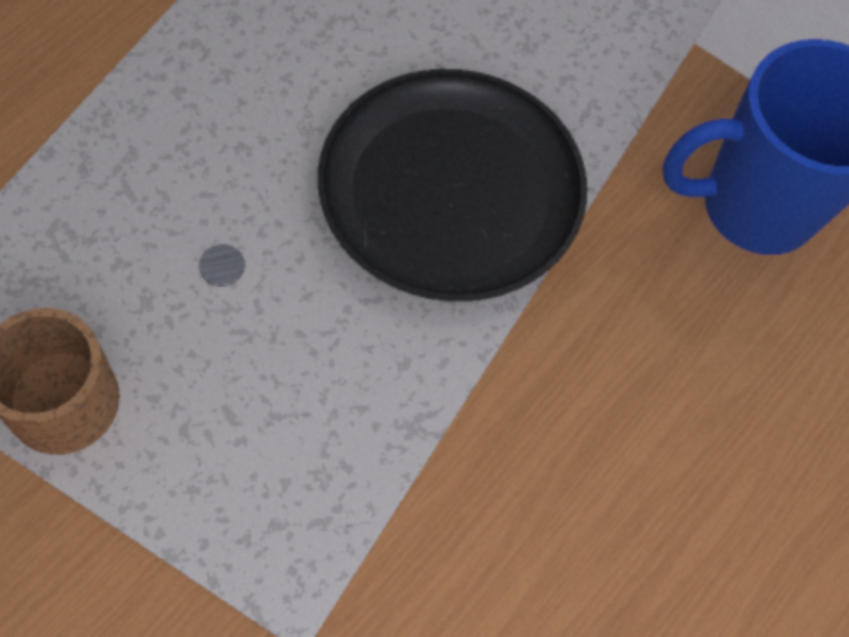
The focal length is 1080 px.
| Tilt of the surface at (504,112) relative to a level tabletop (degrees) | 25 degrees |
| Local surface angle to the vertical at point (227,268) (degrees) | 90 degrees |
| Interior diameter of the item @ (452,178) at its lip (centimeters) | 13.8 centimetres |
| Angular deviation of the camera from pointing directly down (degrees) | 25 degrees |
